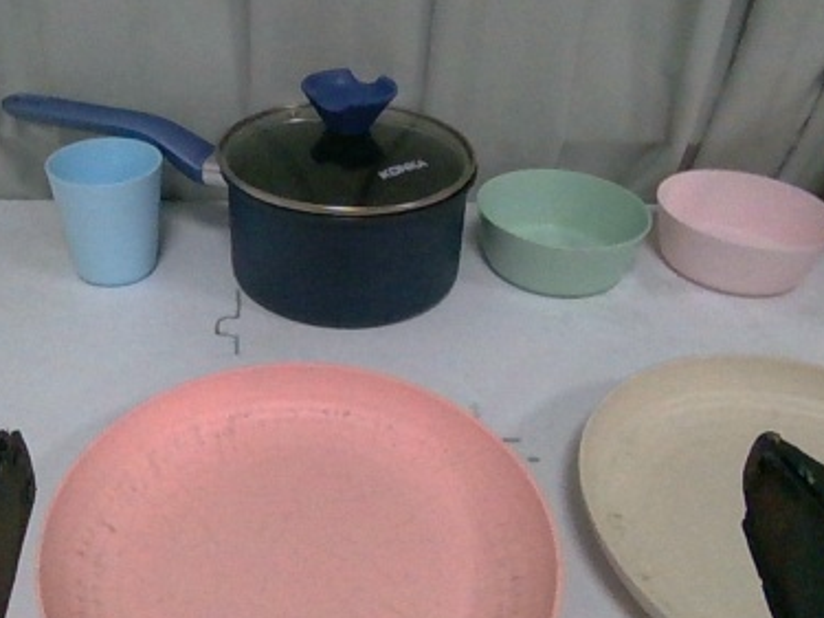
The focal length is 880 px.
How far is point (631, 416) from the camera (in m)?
0.468
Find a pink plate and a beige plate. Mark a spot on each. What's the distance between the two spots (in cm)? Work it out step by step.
Pink plate: pixel (302, 570), depth ≈ 40.2 cm
Beige plate: pixel (664, 451), depth ≈ 45.8 cm
Offset in the image plane ≈ 19.5 cm
Depth offset = 45.8 − 40.2 = 5.6 cm
Total distance = √(offset in the image plane² + depth offset²) = √(19.5² + 5.6²) = 20.3 cm
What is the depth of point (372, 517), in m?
0.425
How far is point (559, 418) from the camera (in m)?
0.495
